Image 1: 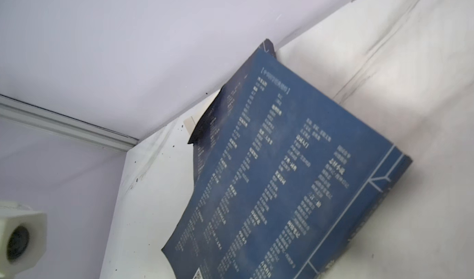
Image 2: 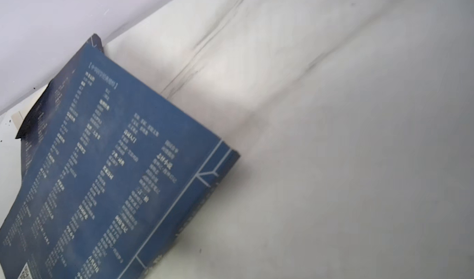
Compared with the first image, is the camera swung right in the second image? Yes
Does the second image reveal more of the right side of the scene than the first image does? Yes
